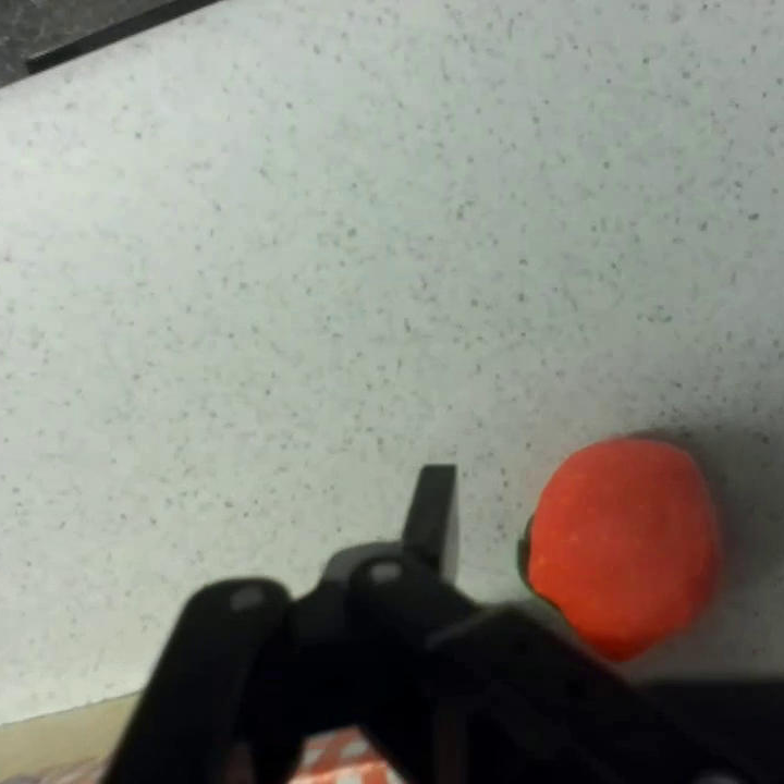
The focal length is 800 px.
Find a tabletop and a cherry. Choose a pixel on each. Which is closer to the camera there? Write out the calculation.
Tabletop: pixel (246, 305), depth ≈ 23.9 cm
Cherry: pixel (623, 544), depth ≈ 20.0 cm
Depths: 20.0 < 23.9
Closer: cherry
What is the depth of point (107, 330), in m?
0.245
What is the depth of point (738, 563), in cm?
24.5
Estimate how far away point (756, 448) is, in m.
0.235
